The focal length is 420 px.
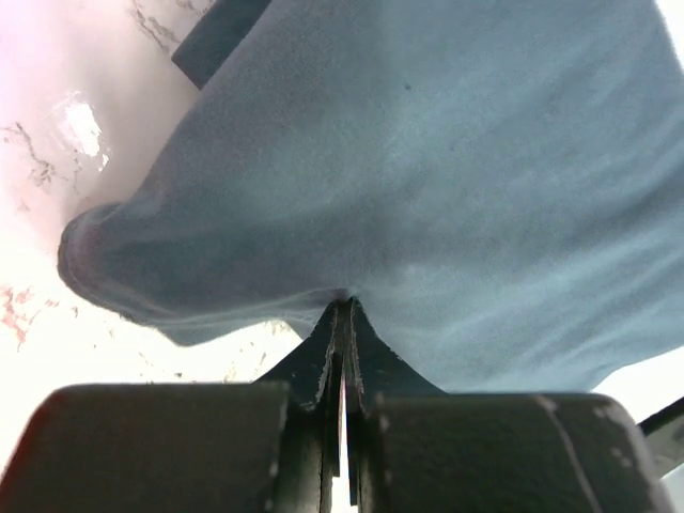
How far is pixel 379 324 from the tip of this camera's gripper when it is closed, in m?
0.017

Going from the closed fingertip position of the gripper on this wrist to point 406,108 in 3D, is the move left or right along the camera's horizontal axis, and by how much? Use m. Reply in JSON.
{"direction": "right", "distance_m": 0.019}

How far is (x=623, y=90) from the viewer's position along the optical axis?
13.8 cm

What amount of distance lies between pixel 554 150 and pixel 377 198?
0.207 ft

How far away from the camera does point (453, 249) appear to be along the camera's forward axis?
14.5 cm

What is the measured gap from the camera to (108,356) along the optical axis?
166mm

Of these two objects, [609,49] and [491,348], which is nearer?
[609,49]

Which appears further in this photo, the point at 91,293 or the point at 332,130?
the point at 91,293

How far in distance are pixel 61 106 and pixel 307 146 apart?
7.7cm

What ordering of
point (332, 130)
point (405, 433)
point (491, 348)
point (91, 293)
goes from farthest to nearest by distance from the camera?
1. point (491, 348)
2. point (91, 293)
3. point (332, 130)
4. point (405, 433)

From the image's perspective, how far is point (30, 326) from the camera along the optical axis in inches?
5.89

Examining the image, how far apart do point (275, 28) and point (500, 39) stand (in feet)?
0.214

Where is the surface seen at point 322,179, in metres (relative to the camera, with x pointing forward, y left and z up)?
(0.126, 0.008, 0.024)

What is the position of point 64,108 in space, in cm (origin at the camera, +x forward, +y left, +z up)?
(12.6, 8.6, 4.5)

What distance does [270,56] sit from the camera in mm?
112

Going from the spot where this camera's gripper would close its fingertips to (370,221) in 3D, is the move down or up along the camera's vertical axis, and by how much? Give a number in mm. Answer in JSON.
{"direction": "up", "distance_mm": 30}

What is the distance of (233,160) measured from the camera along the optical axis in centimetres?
11.9

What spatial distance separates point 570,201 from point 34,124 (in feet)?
0.576

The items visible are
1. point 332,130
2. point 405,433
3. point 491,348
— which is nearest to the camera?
point 405,433

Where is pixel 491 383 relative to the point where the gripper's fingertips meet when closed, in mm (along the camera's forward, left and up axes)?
(38, -66, -38)

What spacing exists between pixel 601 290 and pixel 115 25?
196 mm

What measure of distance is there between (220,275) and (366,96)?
72 mm

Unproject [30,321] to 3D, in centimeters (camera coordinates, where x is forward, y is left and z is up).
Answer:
(14.9, 11.4, -2.3)

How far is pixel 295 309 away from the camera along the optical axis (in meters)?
0.151

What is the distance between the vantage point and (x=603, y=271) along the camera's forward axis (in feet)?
0.538

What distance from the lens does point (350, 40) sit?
0.112m

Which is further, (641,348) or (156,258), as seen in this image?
(641,348)
